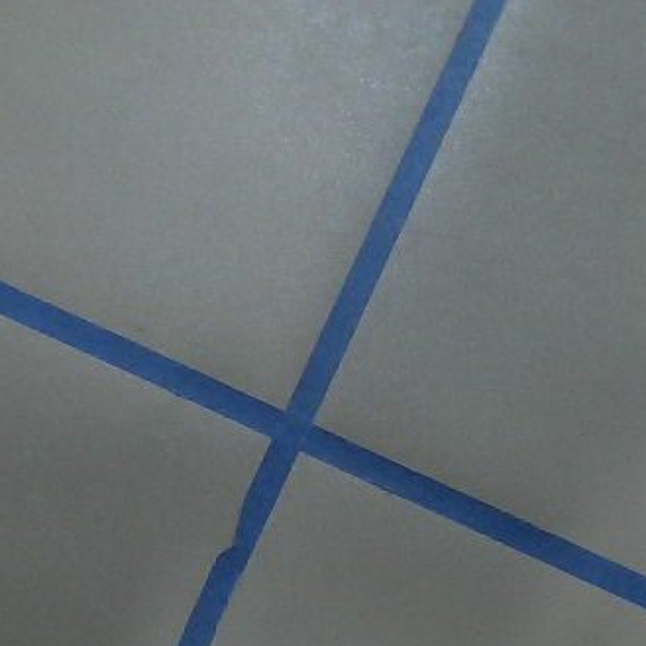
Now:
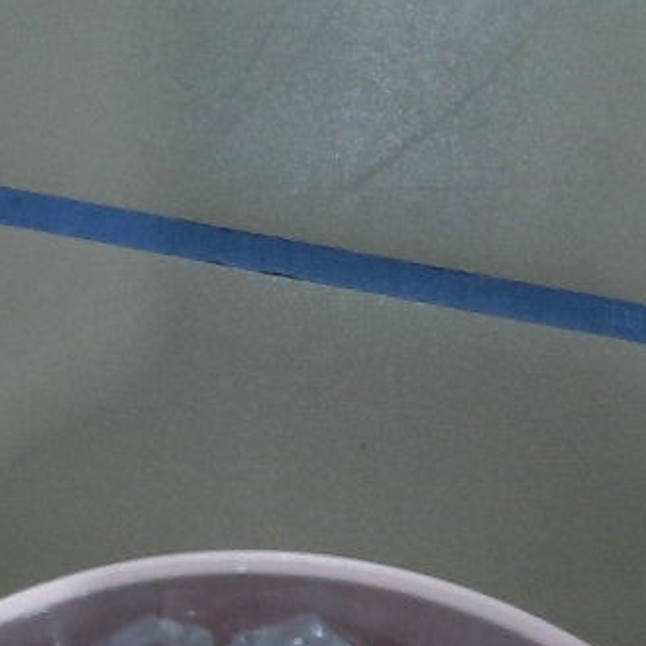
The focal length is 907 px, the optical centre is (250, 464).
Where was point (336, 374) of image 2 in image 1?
out of view
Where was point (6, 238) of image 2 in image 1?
out of view
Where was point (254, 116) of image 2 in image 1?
out of view
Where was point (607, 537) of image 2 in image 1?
out of view
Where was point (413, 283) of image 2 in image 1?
out of view
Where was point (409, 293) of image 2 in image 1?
out of view
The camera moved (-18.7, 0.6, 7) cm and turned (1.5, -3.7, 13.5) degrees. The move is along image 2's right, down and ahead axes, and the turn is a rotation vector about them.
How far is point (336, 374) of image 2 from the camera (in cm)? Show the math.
Same point in image 1: out of view, so can't triangulate
Estimated depth: about 23.9 cm
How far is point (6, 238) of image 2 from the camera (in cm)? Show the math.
Same point in image 1: out of view, so can't triangulate
Estimated depth: about 24.4 cm
